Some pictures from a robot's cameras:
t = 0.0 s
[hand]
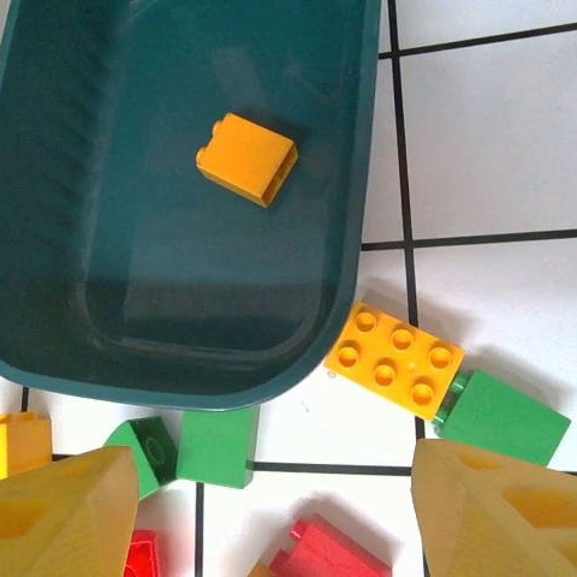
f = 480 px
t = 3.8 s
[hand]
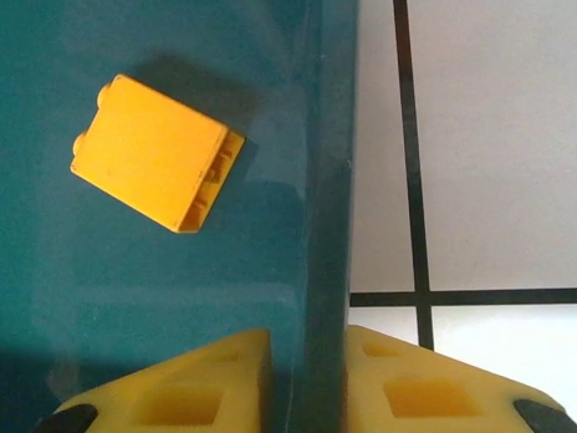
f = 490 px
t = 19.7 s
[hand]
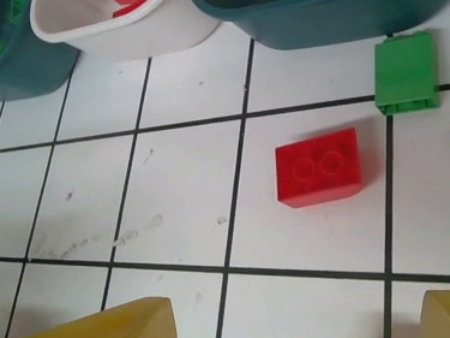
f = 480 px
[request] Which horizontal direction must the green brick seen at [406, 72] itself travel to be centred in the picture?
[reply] left
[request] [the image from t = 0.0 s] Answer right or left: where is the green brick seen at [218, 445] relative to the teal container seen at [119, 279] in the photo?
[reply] right
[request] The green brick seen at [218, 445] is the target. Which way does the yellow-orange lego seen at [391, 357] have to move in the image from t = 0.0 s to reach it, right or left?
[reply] left
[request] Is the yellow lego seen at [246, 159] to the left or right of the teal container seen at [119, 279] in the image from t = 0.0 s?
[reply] right
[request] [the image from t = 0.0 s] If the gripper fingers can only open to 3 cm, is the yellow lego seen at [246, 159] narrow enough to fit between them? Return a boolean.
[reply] false
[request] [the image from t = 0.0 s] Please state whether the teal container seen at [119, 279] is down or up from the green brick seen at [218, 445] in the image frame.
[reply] up
